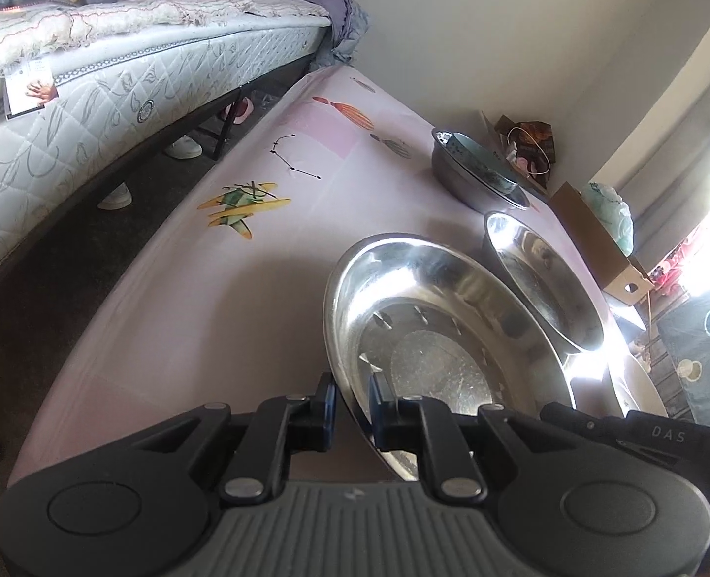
- the cardboard box at (x=596, y=235) z distance from camera: 90.9 cm.
- estimated 3D distance, the spot at pixel (x=415, y=423) to the quilted mattress at (x=79, y=107): 49.3 cm.
- large steel plate position in the image: (x=443, y=333)
